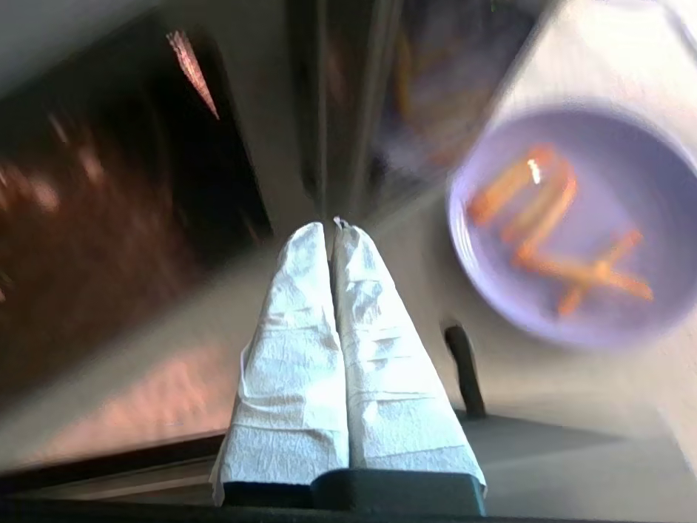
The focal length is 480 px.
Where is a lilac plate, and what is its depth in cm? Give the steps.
Position in the image: (641, 187)
Edge pixels: (574, 107), (592, 346)
Size in pixels = √((592 - 574)² + (346 - 107)²) = 240 px
Actual size ≈ 19.5 cm
Depth = focal length × actual size / size in pixels = 480 × 19.5 / 240 = 39.0 cm
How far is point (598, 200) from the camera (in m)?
0.389
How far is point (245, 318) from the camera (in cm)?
35.6
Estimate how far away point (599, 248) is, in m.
0.379
